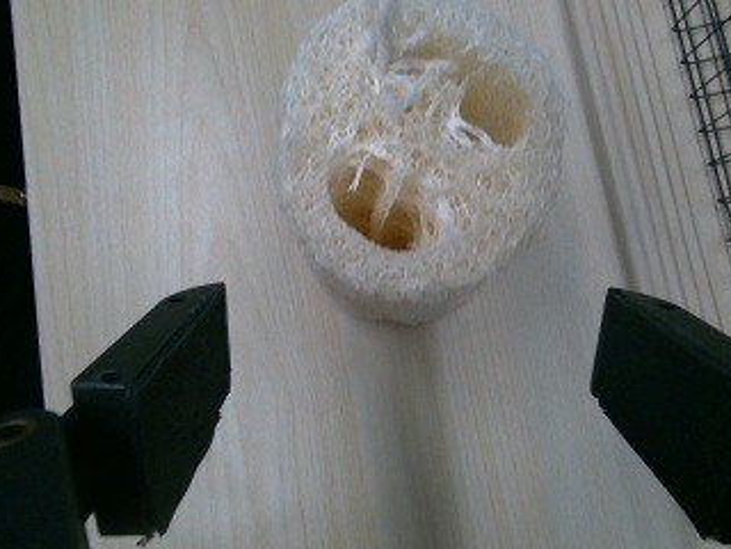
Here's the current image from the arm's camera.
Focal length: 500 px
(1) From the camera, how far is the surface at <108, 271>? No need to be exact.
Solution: Roughly 7 inches.
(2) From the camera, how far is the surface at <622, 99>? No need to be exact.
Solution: Roughly 7 inches.
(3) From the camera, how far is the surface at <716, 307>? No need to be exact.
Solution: Roughly 7 inches.
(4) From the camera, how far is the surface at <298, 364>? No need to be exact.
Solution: Roughly 7 inches.
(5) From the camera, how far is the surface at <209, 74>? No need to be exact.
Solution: Roughly 7 inches.
